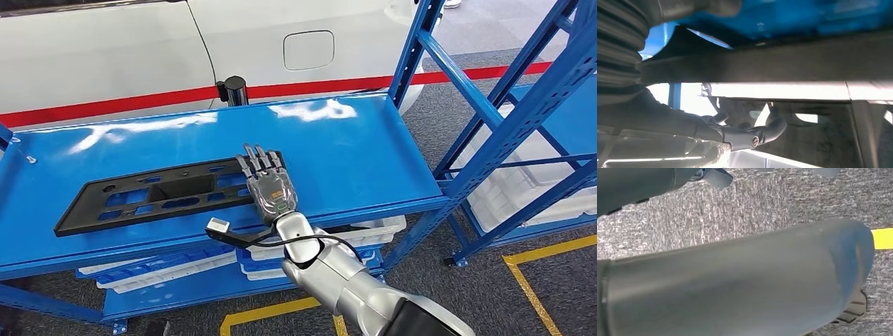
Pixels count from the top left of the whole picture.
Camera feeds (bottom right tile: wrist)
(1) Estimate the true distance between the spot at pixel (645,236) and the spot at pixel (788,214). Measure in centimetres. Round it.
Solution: around 42 centimetres
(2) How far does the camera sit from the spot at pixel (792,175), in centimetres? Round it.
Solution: around 66 centimetres
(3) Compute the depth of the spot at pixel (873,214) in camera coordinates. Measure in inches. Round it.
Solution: around 24 inches
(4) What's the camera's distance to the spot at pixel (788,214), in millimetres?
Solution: around 671 millimetres
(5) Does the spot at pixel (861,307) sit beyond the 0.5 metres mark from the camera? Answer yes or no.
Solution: yes
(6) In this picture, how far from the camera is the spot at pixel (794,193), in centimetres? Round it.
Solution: around 66 centimetres
